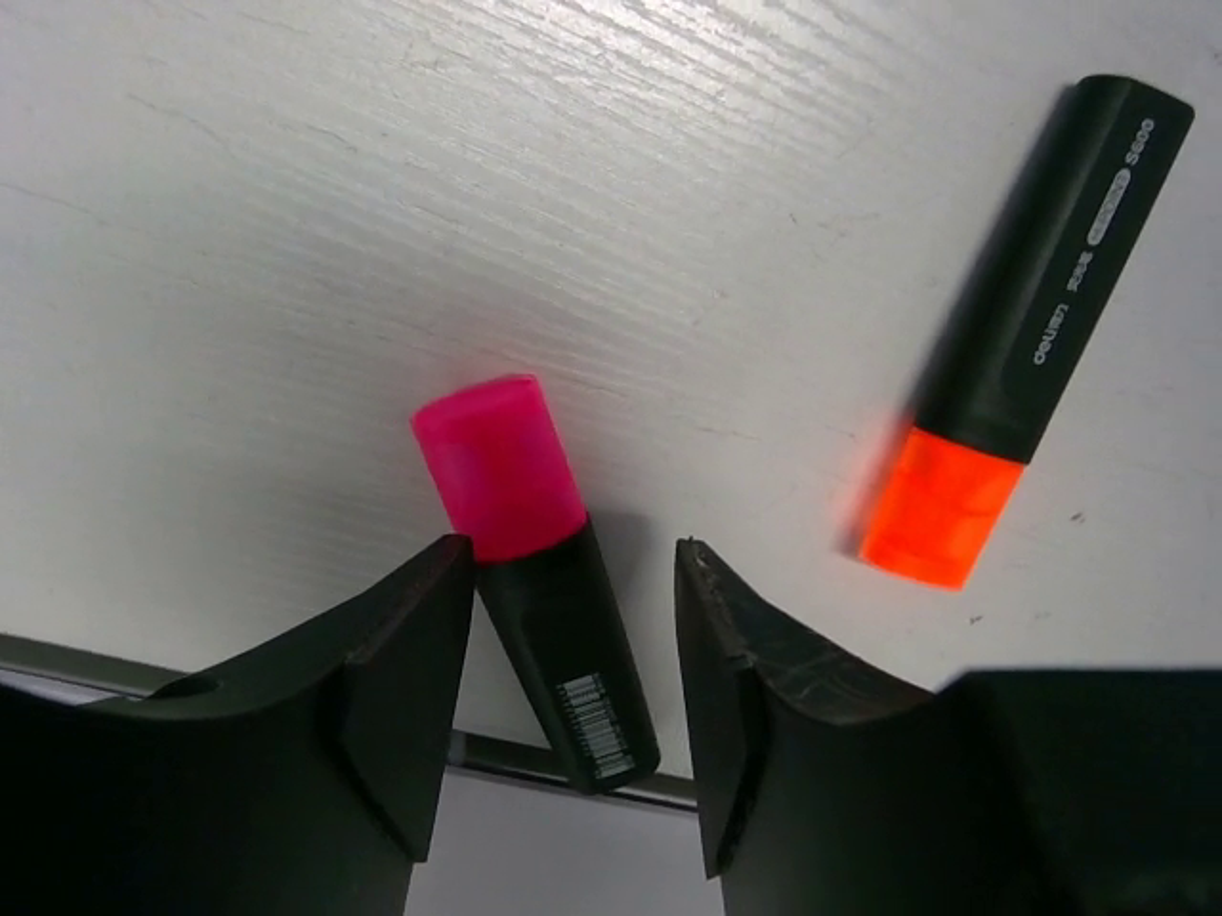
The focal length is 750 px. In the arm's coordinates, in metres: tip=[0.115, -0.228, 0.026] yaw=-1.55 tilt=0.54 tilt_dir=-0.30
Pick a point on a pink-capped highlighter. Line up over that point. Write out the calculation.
Pink-capped highlighter: pixel (501, 468)
Going straight down, the gripper lands at: (567, 541)
Offset right in the image ~ -0.012 m
Offset up in the image ~ 0.017 m
Image right, in the arm's axes = (cos(yaw), sin(yaw)) = (cos(-1.55), sin(-1.55)) = (0.021, -1.000)
Image up, in the arm's axes = (-sin(yaw), cos(yaw)) = (1.000, 0.021)
Move = offset right * image right + offset up * image up = -0.012 * (0.021, -1.000) + 0.017 * (1.000, 0.021) = (0.017, 0.012) m
New position = tip + move = (0.115, -0.228) + (0.017, 0.012) = (0.132, -0.216) m
Distance to move = sqrt(0.017**2 + 0.012**2) = 0.021 m
Lined up to begin with (within 0.02 m)? 0.021 >= 0.02, so no
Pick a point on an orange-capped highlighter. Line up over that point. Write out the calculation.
Orange-capped highlighter: pixel (1022, 334)
Going straight down, the gripper lands at: (567, 541)
Offset right in the image ~ 0.092 m
Offset up in the image ~ 0.040 m
Image right, in the arm's axes = (cos(yaw), sin(yaw)) = (cos(-1.55), sin(-1.55)) = (0.021, -1.000)
Image up, in the arm's axes = (-sin(yaw), cos(yaw)) = (1.000, 0.021)
Move = offset right * image right + offset up * image up = 0.092 * (0.021, -1.000) + 0.040 * (1.000, 0.021) = (0.042, -0.091) m
New position = tip + move = (0.115, -0.228) + (0.042, -0.091) = (0.157, -0.319) m
Distance to move = sqrt(0.042**2 + (-0.091)**2) = 0.100 m
Lined up to begin with (within 0.02 m)? 0.100 >= 0.02, so no
